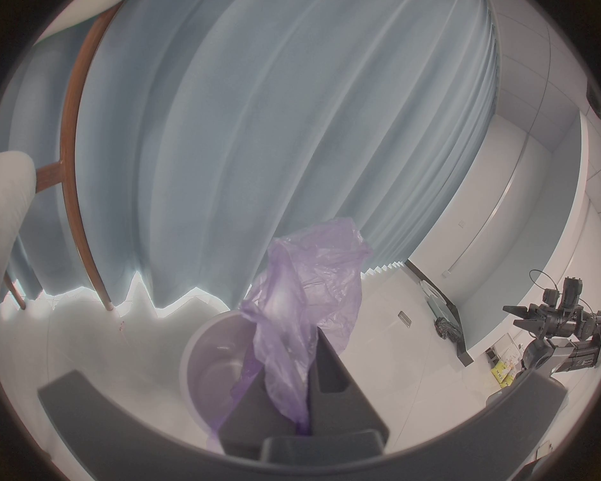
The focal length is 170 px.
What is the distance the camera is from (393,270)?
167.7cm

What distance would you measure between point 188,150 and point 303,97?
0.660 ft

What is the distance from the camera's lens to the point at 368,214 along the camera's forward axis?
55.1cm

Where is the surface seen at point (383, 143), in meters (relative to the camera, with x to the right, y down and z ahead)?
(0.264, -0.309, 0.445)

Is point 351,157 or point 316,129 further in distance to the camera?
point 351,157

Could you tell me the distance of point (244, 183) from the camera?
0.285 metres

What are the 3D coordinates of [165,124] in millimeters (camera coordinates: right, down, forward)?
(-169, -147, 144)

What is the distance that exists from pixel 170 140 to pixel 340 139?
1.105 feet

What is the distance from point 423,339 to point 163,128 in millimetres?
1489

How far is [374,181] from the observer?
0.506 meters

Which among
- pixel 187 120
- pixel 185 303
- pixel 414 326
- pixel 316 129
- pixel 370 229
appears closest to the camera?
pixel 187 120

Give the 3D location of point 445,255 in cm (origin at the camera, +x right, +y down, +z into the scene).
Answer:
(197.1, 19.9, 179.9)

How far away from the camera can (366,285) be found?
3.785 feet

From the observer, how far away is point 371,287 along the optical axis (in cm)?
116.1

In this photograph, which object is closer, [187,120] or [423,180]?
[187,120]

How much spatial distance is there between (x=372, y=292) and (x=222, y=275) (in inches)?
41.94

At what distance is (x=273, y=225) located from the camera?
33.6cm

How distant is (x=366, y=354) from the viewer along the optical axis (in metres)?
0.621

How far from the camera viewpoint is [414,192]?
770 mm

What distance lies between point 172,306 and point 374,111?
0.753 meters

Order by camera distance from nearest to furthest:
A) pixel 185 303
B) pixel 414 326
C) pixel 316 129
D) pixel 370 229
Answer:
1. pixel 316 129
2. pixel 185 303
3. pixel 370 229
4. pixel 414 326

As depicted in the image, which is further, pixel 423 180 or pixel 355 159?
pixel 423 180

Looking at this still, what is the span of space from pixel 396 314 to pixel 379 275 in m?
0.476
